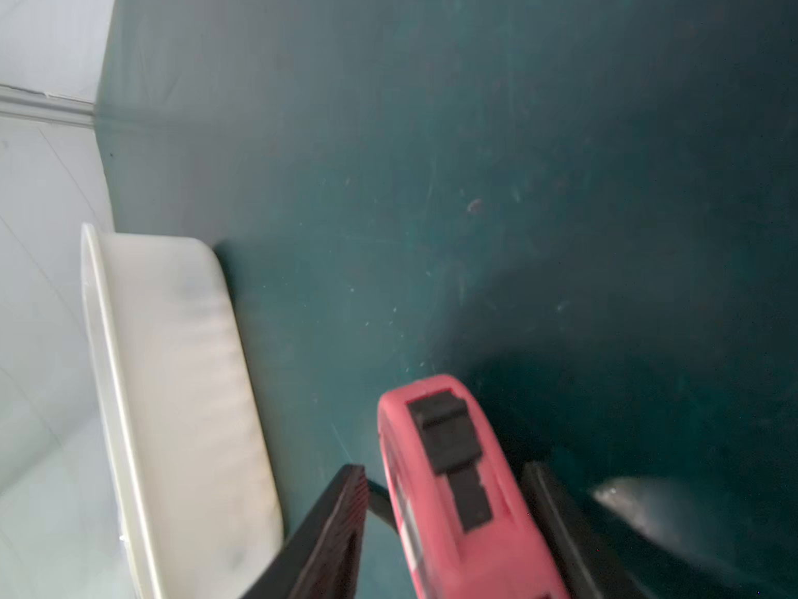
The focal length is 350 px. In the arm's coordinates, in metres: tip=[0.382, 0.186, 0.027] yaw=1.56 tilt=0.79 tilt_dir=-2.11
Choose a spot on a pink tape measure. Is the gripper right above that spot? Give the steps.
Pink tape measure: pixel (458, 492)
Spot straight below the gripper: (488, 462)
Error right in the picture ≈ 0.016 m (as if seen from straight overhead; perspective puts the point's pixel left of the landing spot)
Error up in the picture ≈ 0.016 m (as if seen from straight overhead; perspective puts the point's pixel below the landing spot)
Picture right, in the arm's axes = (cos(yaw), sin(yaw)) = (cos(1.56), sin(1.56)) = (0.011, 1.000)
Picture up, in the arm's axes = (-sin(yaw), cos(yaw)) = (-1.000, 0.011)
Move = error right × picture right + error up × picture up = 0.016 × (0.011, 1.000) + 0.016 × (-1.000, 0.011) = (-0.016, 0.016) m
New position = tip + move = (0.382, 0.186) + (-0.016, 0.016) = (0.366, 0.202) m
Distance to move = √((-0.016)² + 0.016²) = 0.023 m
Lined up (within 0.02 m)? 0.023 ≥ 0.02, so no
